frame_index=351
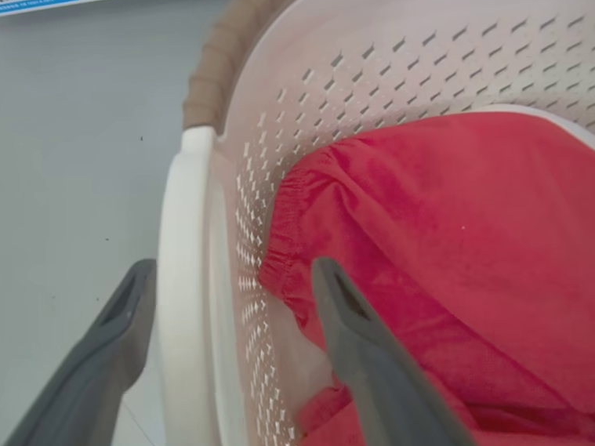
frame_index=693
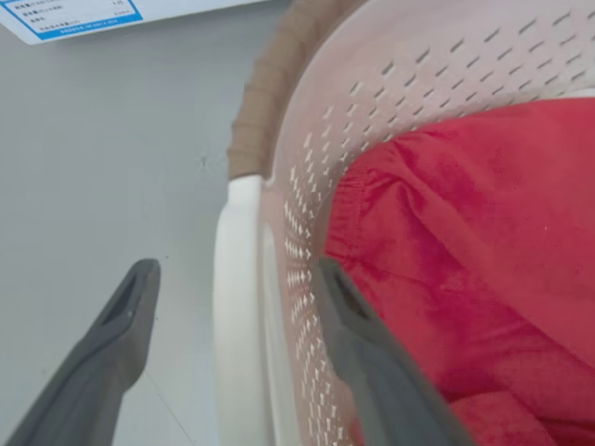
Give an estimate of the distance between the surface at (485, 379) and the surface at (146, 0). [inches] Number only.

10.3

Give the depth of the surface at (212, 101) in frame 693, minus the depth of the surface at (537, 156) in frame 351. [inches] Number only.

1.5

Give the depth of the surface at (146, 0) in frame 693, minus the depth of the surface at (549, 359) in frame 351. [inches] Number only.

1.5

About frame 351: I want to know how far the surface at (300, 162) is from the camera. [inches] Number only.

7.7

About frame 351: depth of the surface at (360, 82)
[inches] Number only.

6.8

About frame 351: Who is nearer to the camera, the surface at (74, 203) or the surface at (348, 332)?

surface at (348, 332)

